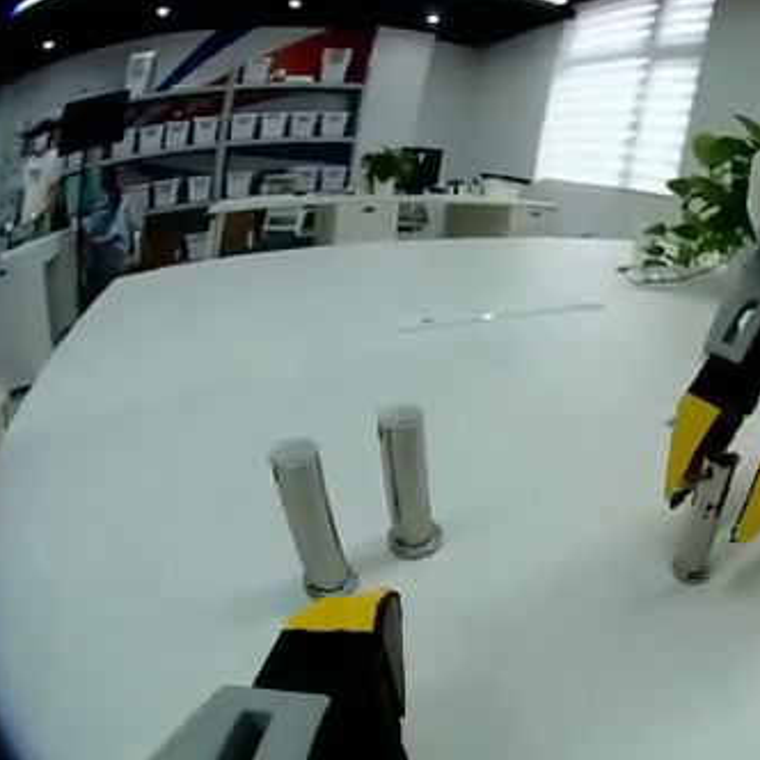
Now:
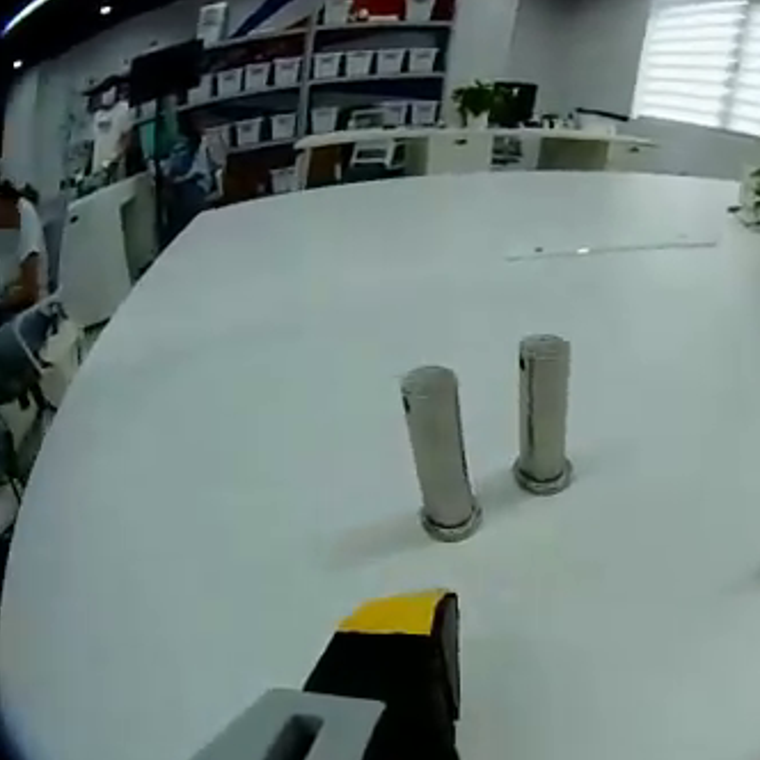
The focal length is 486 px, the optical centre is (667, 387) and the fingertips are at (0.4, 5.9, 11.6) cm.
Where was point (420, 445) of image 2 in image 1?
[293, 513]
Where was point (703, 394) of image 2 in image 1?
[574, 455]
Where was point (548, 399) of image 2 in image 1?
[409, 467]
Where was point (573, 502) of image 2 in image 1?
[444, 564]
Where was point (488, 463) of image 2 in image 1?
[362, 530]
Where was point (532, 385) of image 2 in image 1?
[392, 454]
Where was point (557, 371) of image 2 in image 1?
[414, 441]
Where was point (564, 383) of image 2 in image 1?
[422, 452]
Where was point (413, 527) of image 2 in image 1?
[296, 590]
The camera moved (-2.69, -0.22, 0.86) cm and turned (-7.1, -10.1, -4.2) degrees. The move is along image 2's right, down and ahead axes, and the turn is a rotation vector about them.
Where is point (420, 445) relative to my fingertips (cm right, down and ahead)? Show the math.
In image 1: (293, 513)
Lens distortion: too large to triangulate
Depth by eye ≈ 14.7 cm
Right of the camera ≈ -8.3 cm
Down from the camera ≈ 1.9 cm
From the fingertips = (right, down, depth) - fingertips = (-8.3, 1.9, 14.7) - (0.4, 5.9, 11.6) = (-8.7, -4.0, 3.1) cm
Between the fingers? no
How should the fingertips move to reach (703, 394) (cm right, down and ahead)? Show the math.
In image 1: (574, 455)
Lens distortion: small
Without the rotation = (574, 455) rotated by (7.1, 10.1, 4.2) degrees = (659, 390)
Disparity in x = 659 - 703 = -44 px
Pixels from centre = 659 - 667 = -8 px
Depth = (focal length * move right - pixels from centre * move ahead) / disparity = (486 * (-2.69) - (-8) * 0.86) / (-44) = (-1307.34 - (-6.88)) / (-44) = -1300.46 / (-44) = 29.6 cm
Right of the camera = (x - centre x) * depth / focal length = (703 - 667) * 29.6 / 486 = 2.2 cm
Down from the camera = (y - centre y) * depth / focal length = (394 - 387) * 29.6 / 486 = 0.4 cm
From the fingertips = (right, down, depth) - fingertips = (2.2, 0.4, 29.6) - (0.4, 5.9, 11.6) = (1.8, -5.5, 18.0) cm
Between the fingers? no
